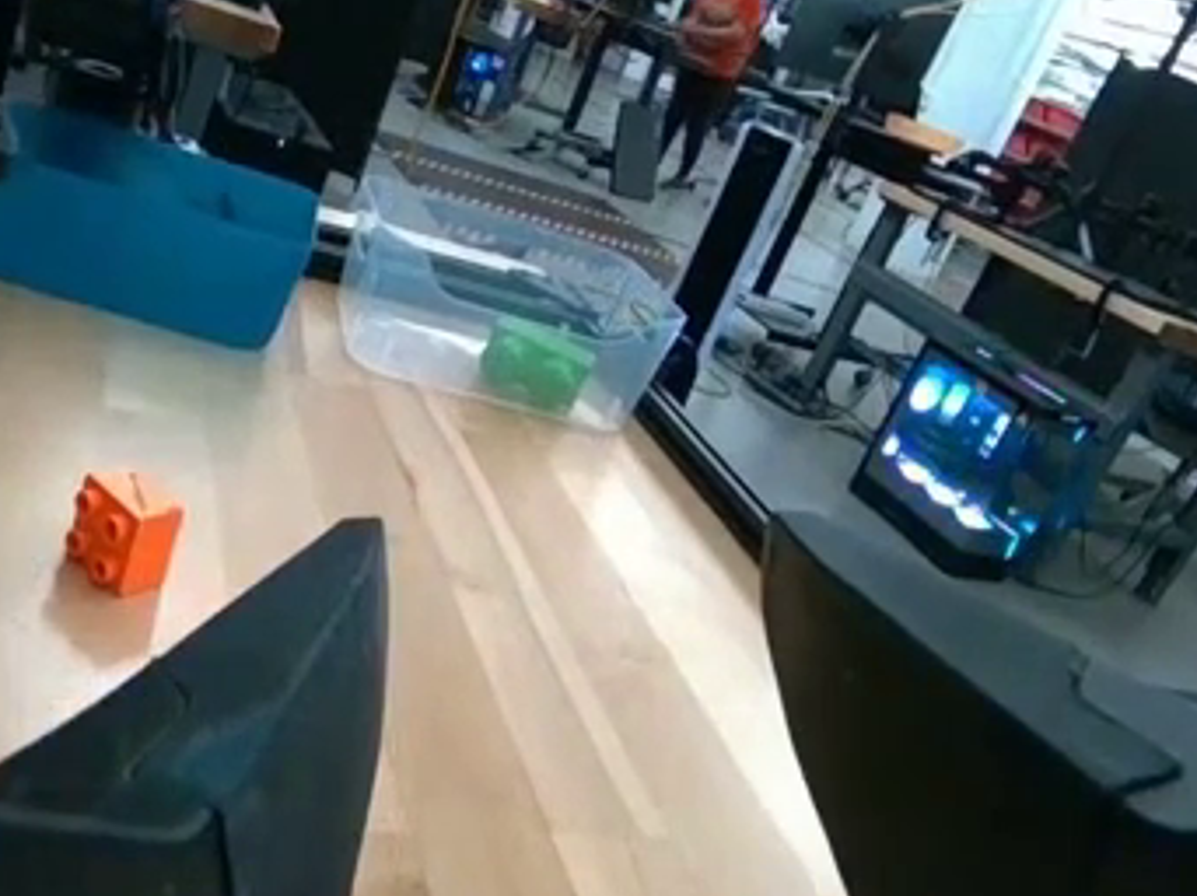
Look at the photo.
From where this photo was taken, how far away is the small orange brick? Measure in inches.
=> 14.8
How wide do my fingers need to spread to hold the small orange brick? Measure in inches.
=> 1.4
